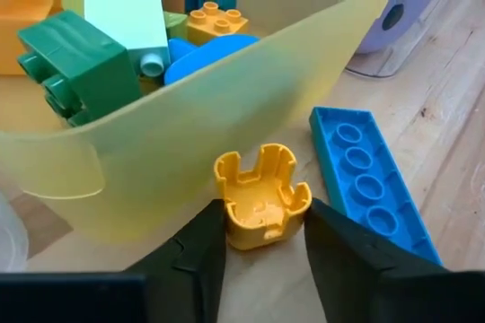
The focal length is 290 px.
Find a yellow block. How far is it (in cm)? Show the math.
Pixel: (262, 195)
Opposite edges: (224, 204), (308, 185)
Size in pixels = √((308 − 224)² + (204 − 185)²) = 86 px
True size ≈ 3.0 cm
Distance = focal length × true size / size in pixels = 290 × 3.0 / 86 = 10.1 cm
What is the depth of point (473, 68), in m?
0.237
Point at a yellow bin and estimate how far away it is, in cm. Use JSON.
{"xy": [194, 135], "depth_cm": 8.7}
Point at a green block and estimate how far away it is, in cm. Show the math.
Pixel: (73, 55)
Opposite edges: (40, 84), (120, 44)
Size in pixels = √((120 − 40)² + (84 − 44)²) = 89 px
True size ≈ 2.6 cm
Distance = focal length × true size / size in pixels = 290 × 2.6 / 89 = 8.5 cm
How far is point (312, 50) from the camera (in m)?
0.112
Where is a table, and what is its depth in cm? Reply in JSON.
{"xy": [482, 170], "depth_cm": 16.2}
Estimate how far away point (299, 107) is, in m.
0.154
